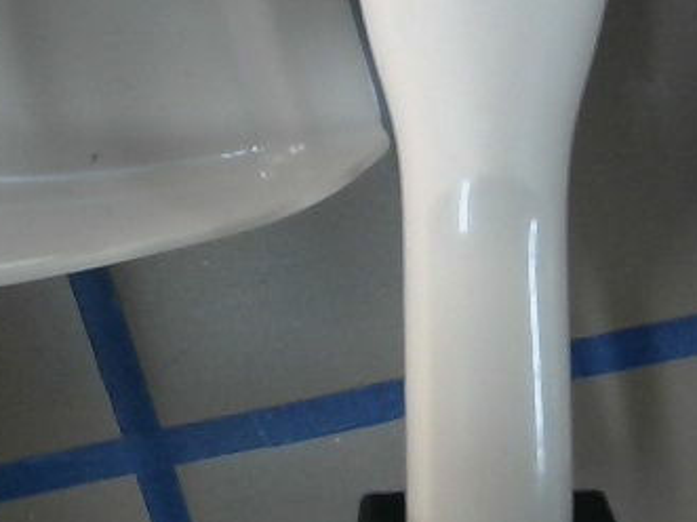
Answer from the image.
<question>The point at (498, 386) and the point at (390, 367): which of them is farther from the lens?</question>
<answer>point at (390, 367)</answer>
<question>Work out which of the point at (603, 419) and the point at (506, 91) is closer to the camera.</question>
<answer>point at (506, 91)</answer>
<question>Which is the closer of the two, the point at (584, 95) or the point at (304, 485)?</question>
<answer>point at (584, 95)</answer>
